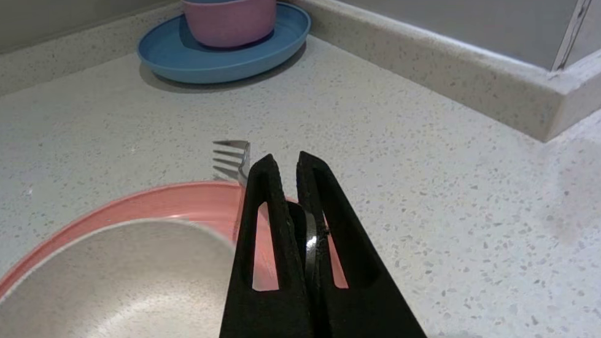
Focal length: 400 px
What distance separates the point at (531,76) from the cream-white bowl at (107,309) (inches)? 11.7 in.
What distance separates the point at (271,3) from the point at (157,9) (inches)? 6.1 in.
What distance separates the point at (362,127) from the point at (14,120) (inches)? 12.9 in.
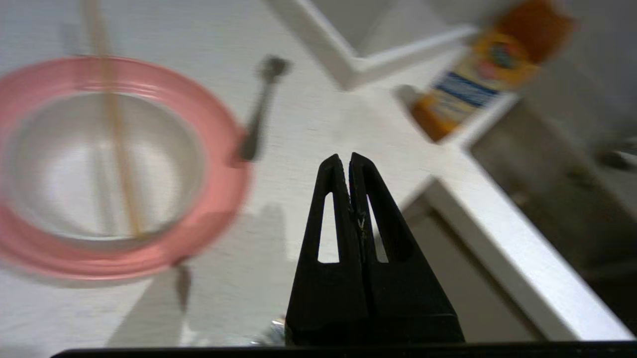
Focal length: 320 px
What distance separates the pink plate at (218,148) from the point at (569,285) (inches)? 17.9 in.
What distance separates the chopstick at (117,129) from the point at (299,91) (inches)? 8.0 in.
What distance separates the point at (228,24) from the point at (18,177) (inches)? 11.2 in.
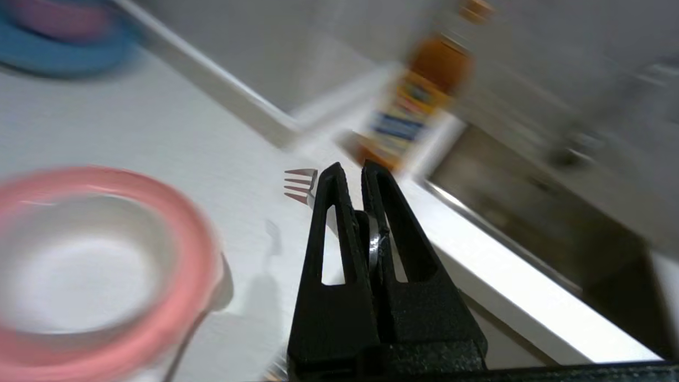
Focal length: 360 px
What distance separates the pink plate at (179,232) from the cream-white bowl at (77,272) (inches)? 3.2 in.
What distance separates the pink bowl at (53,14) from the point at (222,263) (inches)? 15.9 in.
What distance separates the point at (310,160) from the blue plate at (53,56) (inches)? 13.8 in.
